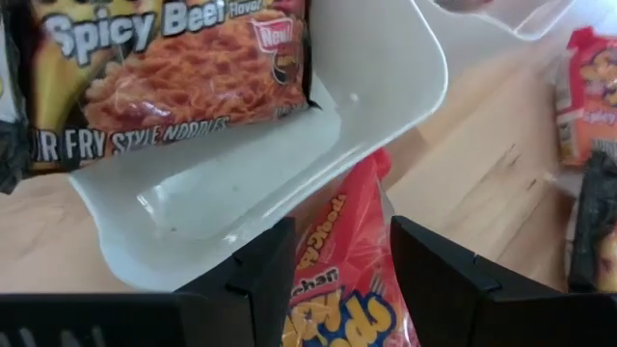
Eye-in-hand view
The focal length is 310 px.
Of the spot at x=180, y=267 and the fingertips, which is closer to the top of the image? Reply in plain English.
The fingertips are nearer the top of the image than the spot at x=180, y=267.

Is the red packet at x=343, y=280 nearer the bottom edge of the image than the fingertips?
Yes.

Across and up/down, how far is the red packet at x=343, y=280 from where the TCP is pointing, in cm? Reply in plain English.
Shift 0.4 cm to the right and 3.2 cm down.

